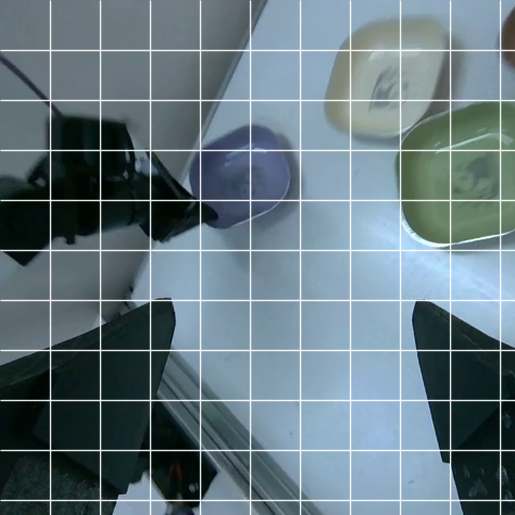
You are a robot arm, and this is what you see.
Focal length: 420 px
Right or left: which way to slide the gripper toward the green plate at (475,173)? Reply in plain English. With the gripper as reference, the green plate at (475,173) sits to the right.
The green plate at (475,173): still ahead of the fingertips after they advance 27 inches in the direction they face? no
